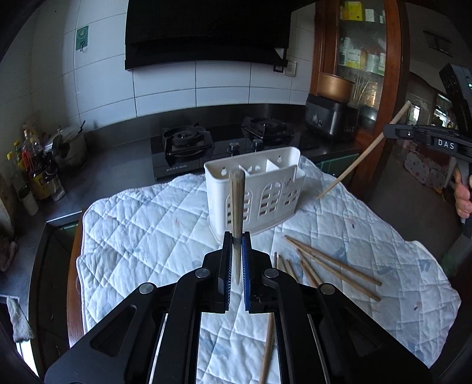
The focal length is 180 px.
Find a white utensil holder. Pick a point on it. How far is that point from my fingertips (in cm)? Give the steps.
Where the fingertips would meet: pixel (237, 238), depth ≈ 13.1 cm
White utensil holder: pixel (260, 192), depth ≈ 29.5 cm
Forward = object depth - fingertip depth = 29.5 - 13.1 = 16.4 cm
Right of the fingertips ≈ 3.6 cm
Down from the fingertips ≈ -3.3 cm
Straight-line distance = √(forward² + right² + down²) = √(16.4² + 3.6² + (-3.3)²) = 17.1 cm
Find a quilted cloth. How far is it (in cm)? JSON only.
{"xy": [141, 224], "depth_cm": 35.9}
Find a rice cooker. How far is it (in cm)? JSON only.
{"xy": [330, 121], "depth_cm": 83.8}
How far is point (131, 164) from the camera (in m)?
0.619
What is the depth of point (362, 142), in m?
0.927
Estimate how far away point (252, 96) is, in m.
1.012
